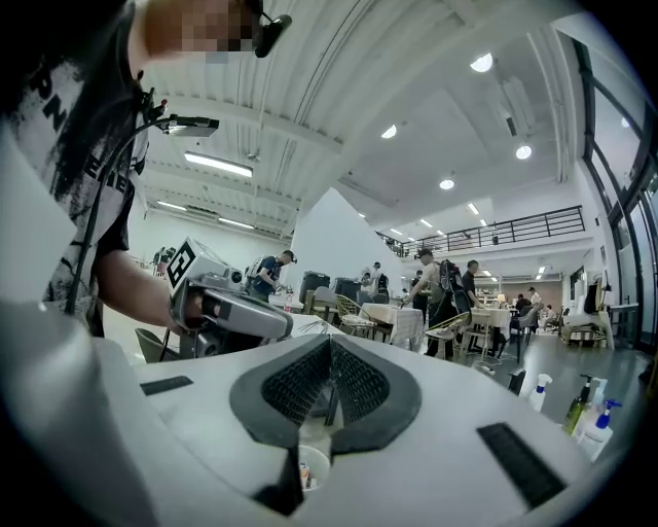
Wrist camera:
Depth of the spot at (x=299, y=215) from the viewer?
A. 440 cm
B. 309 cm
B
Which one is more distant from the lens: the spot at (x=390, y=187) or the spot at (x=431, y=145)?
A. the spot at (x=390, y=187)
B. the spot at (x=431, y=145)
A
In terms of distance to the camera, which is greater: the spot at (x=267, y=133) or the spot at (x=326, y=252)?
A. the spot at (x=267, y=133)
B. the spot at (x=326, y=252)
B
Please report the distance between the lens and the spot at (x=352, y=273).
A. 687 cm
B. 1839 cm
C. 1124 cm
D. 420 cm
D
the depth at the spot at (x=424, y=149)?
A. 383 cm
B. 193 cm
A
